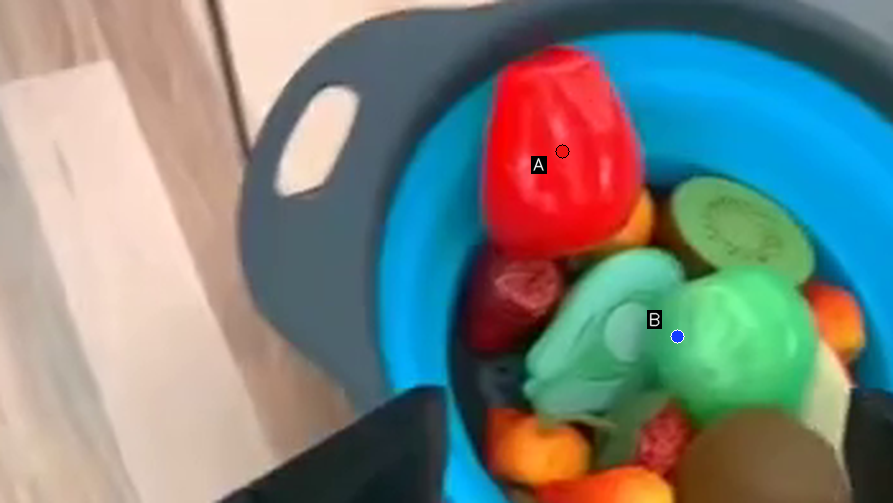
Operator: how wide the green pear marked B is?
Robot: Roughly 4.7 cm
